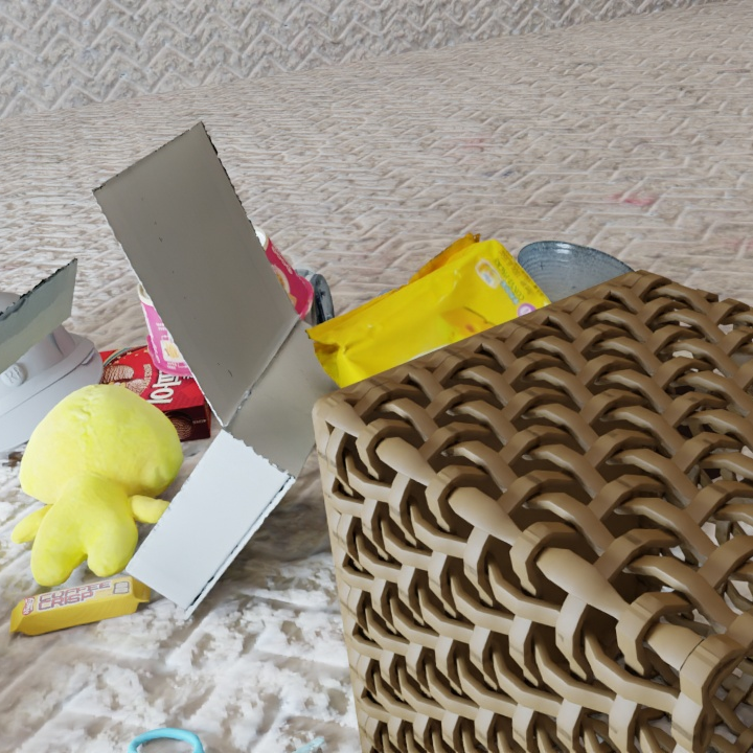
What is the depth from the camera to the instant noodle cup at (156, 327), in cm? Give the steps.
Edges: (152, 363), (312, 283)
Real size across the line of sight ~ 17.8 cm
Size in pixels = sqrt((312 - 152)**2 + (363 - 283)**2) = 179 px
Focal length ~ 960 px
Distance = focal length * real size / size in pixels = 960 * 17.8 / 179 = 95.5 cm
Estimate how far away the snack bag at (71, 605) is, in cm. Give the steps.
Edges: (9, 621), (150, 589)
Real size across the line of sight ~ 10.3 cm
Size in pixels = sqrt((150 - 9)**2 + (621 - 589)**2) = 145 px
Distance = focal length * real size / size in pixels = 960 * 10.3 / 145 = 68.2 cm
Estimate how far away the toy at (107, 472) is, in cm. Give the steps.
Edges: (99, 383), (99, 576)
Real size across the line of sight ~ 15.6 cm
Size in pixels = 576 - 383 = 193 px
Distance = focal length * real size / size in pixels = 960 * 15.6 / 193 = 77.6 cm
